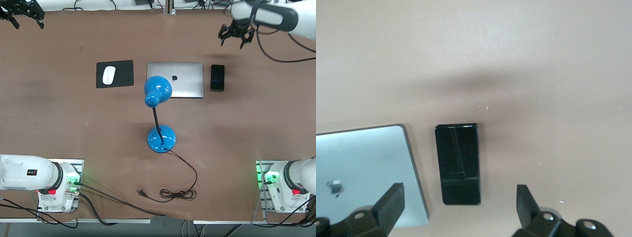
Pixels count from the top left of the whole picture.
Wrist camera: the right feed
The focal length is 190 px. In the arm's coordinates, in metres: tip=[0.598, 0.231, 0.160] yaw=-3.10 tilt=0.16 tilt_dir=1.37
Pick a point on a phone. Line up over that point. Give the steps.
Phone: at (458, 163)
Where the gripper would land: (471, 129)
Offset right in the picture ≈ -0.024 m
Offset up in the picture ≈ -0.063 m
Picture right, in the arm's axes = (cos(yaw), sin(yaw)) = (cos(-3.10), sin(-3.10)) = (-0.999, -0.042)
Picture up, in the arm's axes = (-sin(yaw), cos(yaw)) = (0.042, -0.999)
Move = offset right × picture right + offset up × picture up = -0.024 × (-0.999, -0.042) + (-0.063) × (0.042, -0.999) = (0.021, 0.064) m
Target = tip + move = (0.598, 0.231) + (0.021, 0.064) = (0.619, 0.295) m
Distance to move = √(0.021² + 0.064²) = 0.067 m
Already lined up (within 0.02 m)? 0.067 ≥ 0.02, so no
